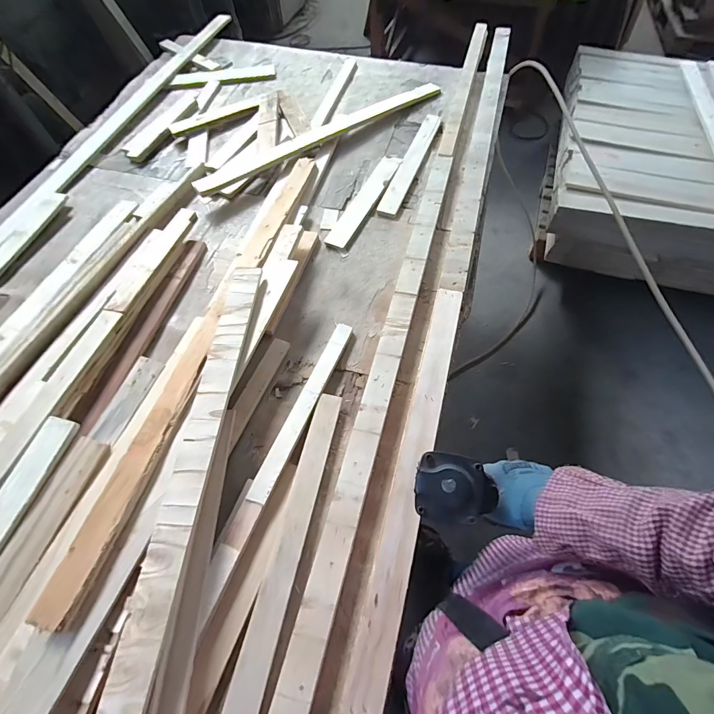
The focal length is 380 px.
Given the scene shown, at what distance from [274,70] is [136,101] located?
0.48 meters

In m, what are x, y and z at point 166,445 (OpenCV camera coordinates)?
(-0.306, 0.141, 0.630)

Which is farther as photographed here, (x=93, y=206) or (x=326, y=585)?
(x=93, y=206)

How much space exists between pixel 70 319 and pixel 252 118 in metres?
0.78

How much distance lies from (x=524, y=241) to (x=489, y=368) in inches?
23.85

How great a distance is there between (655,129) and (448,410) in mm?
1354

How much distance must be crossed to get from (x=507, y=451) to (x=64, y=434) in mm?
1175

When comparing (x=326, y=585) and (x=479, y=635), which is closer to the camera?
(x=479, y=635)

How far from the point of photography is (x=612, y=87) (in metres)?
1.48

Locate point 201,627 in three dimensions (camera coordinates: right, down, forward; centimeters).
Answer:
(-21.3, 37.2, 54.8)

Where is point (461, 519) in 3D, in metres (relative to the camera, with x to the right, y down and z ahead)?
(0.121, 0.184, 0.433)

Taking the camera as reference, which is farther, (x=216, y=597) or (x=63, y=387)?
(x=63, y=387)

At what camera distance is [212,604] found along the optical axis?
1.845 feet

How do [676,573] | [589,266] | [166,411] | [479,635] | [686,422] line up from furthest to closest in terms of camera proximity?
[589,266] → [686,422] → [166,411] → [479,635] → [676,573]

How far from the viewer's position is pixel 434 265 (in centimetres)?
86.7

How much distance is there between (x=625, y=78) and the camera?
1491mm

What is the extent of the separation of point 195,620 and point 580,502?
52.5 centimetres

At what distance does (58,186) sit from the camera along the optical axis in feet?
3.46

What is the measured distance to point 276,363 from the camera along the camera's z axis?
0.77m

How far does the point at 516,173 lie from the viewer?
194.1cm

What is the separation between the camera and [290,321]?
0.82 metres

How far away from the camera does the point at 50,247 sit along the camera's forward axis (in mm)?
955

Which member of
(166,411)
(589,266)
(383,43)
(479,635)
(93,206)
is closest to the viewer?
(479,635)
